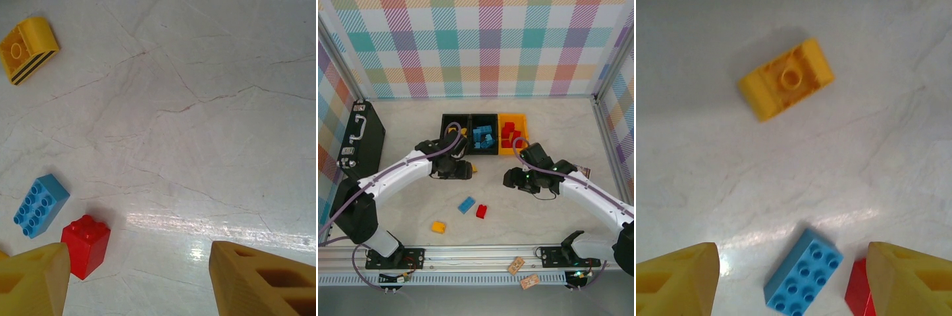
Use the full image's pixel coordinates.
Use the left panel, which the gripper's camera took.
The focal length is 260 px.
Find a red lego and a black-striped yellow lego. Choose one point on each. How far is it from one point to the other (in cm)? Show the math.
Red lego: at (85, 245), depth ≈ 21.6 cm
Black-striped yellow lego: at (27, 49), depth ≈ 21.8 cm
Gap in the image plane ≈ 17.2 cm
Depth gap = 21.8 - 21.6 = 0.2 cm
Straight-line distance = sqrt(gap in the image plane^2 + depth gap^2) = sqrt(17.2^2 + 0.2^2) = 17.2 cm
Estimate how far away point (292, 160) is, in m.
0.163
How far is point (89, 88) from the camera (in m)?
0.224
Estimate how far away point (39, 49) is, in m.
0.217
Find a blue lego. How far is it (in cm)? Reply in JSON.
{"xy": [39, 204], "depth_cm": 25.3}
